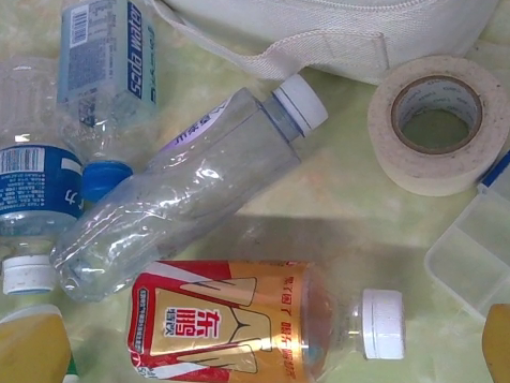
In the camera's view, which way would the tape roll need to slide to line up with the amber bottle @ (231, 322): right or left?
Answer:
left
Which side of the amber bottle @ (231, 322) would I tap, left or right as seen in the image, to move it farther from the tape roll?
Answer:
right
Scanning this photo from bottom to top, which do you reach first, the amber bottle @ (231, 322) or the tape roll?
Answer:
the amber bottle
